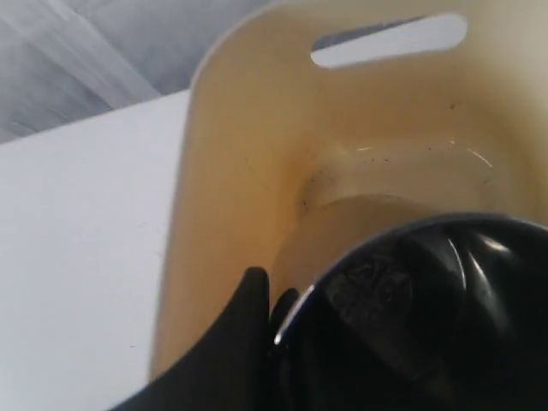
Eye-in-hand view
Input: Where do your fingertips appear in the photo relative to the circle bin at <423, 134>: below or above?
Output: below
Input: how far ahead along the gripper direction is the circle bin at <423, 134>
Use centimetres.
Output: 17.4 centimetres
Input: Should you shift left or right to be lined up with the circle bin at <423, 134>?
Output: right
